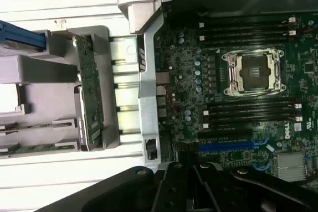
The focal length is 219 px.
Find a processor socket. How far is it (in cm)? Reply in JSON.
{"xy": [252, 72], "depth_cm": 35.0}
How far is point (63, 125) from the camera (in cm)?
34.5
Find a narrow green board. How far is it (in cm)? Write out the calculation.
Pixel: (88, 86)
Edge pixels: (83, 36), (96, 147)
Apparent size = √((96 − 83)² + (147 − 36)²) = 112 px
True size ≈ 16.0 cm
Distance from the camera = focal length × true size / apparent size = 219 × 16.0 / 112 = 31.3 cm
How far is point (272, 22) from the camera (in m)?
0.348
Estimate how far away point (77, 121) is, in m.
0.290
